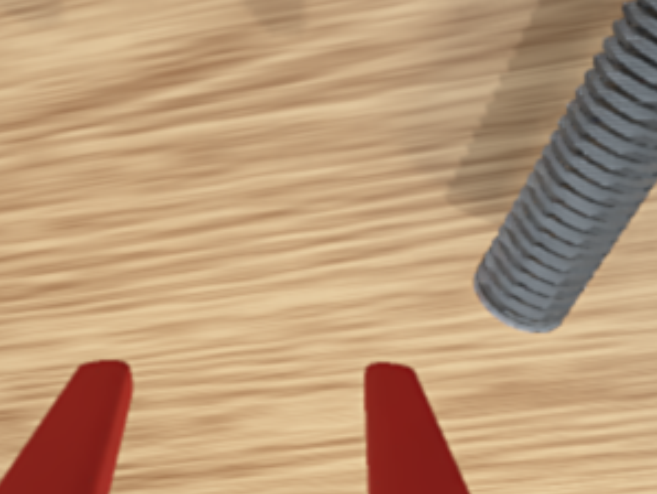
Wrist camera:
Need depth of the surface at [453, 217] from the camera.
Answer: 179 millimeters.
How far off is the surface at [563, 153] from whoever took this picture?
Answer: 141 millimeters.
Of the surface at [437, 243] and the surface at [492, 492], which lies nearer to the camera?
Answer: The surface at [437, 243].
